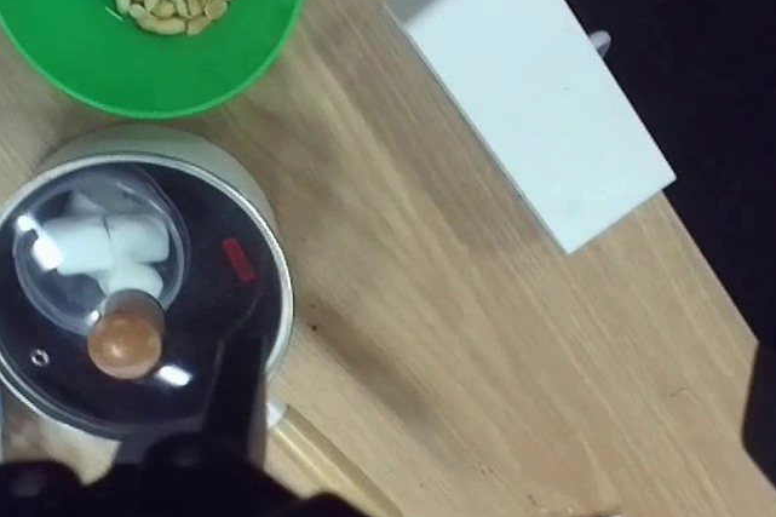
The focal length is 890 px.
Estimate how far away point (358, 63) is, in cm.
52.6
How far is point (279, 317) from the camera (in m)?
0.47
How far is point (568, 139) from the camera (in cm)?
49.7
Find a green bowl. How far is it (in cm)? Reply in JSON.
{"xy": [139, 74], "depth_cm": 46.9}
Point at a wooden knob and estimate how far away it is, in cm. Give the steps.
Location: (130, 328)
Endpoints: (125, 292), (125, 379)
Size in pixels = 379 - 292 = 87 px
True size ≈ 4.1 cm
Distance from the camera = focal length · true size / size in pixels = 890 · 4.1 / 87 = 41.9 cm
